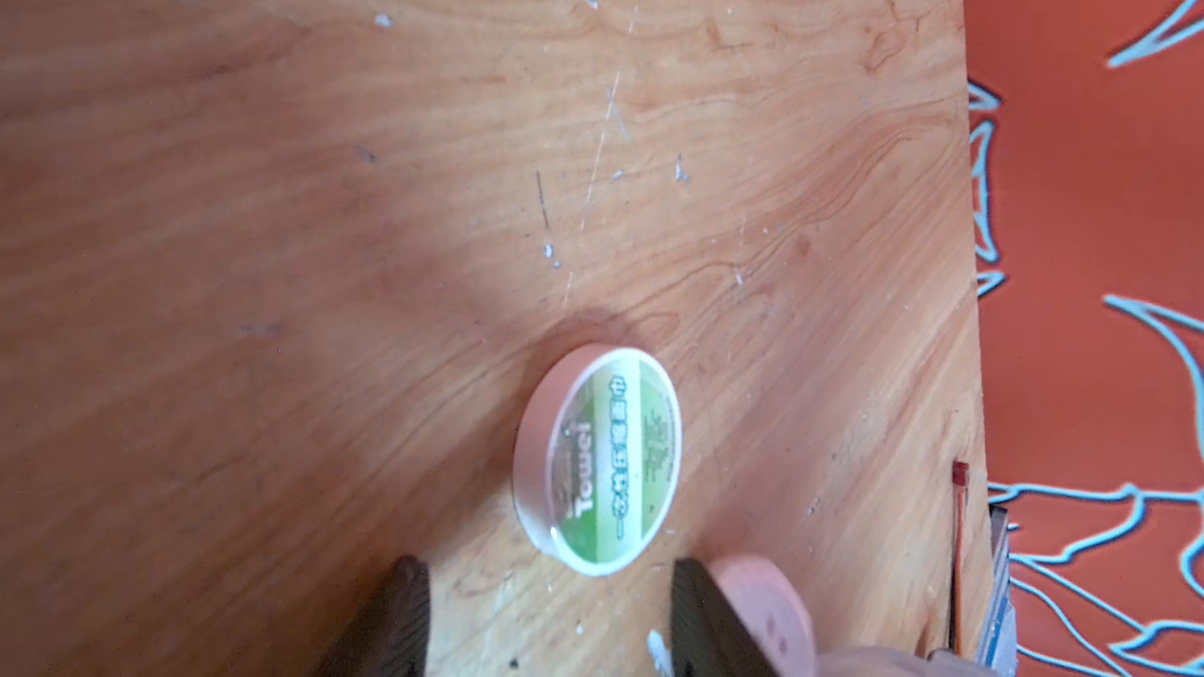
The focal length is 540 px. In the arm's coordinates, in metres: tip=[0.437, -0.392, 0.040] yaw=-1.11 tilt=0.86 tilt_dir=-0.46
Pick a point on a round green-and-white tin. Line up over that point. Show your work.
Round green-and-white tin: pixel (599, 461)
Spot straight below the gripper: (490, 553)
Offset right in the image ≈ 0.019 m
Offset up in the image ≈ 0.015 m
Image right, in the arm's axes = (cos(yaw), sin(yaw)) = (cos(-1.11), sin(-1.11)) = (0.445, -0.896)
Image up, in the arm's axes = (-sin(yaw), cos(yaw)) = (0.896, 0.445)
Move = offset right × image right + offset up × image up = 0.019 × (0.445, -0.896) + 0.015 × (0.896, 0.445) = (0.022, -0.010) m
New position = tip + move = (0.437, -0.392) + (0.022, -0.010) = (0.459, -0.402) m
Length of the move = √(0.022² + (-0.010)²) = 0.024 m
Already lined up (within 0.02 m)? 0.024 ≥ 0.02, so no
